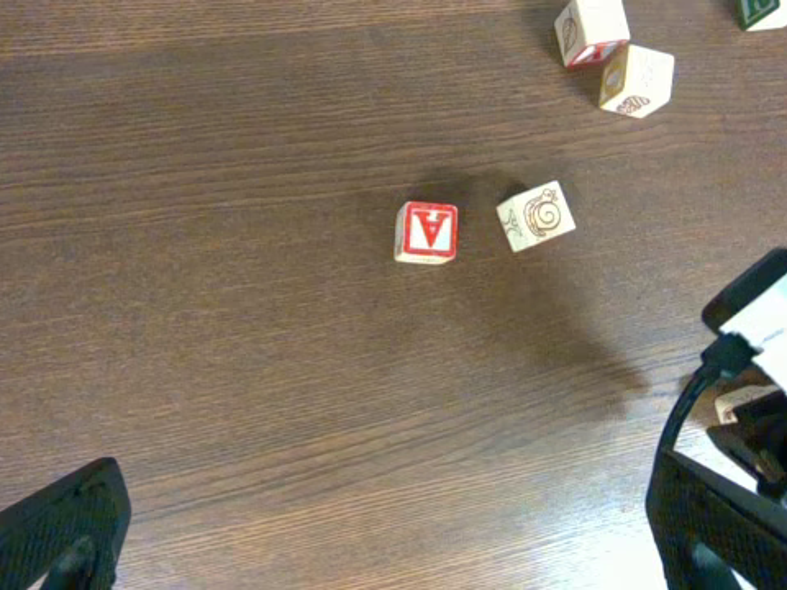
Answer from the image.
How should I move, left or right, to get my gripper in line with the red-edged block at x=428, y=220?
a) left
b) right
b)
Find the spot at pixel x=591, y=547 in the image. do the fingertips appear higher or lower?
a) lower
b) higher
b)
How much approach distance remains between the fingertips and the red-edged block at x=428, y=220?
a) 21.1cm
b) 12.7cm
a)
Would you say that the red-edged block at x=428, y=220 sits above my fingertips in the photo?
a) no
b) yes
b)
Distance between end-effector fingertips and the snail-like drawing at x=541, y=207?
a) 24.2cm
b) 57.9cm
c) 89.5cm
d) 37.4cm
a)
